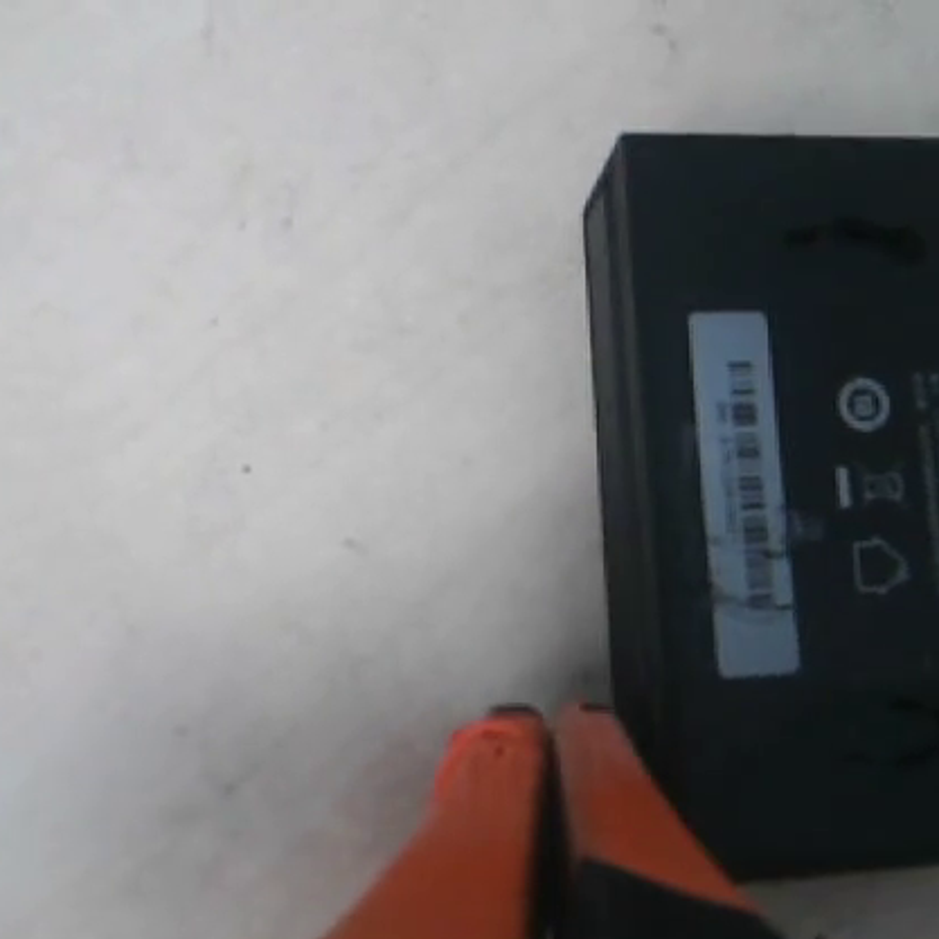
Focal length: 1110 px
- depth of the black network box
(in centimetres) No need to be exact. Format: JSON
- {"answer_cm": 12}
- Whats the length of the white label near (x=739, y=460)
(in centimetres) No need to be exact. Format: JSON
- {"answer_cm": 4}
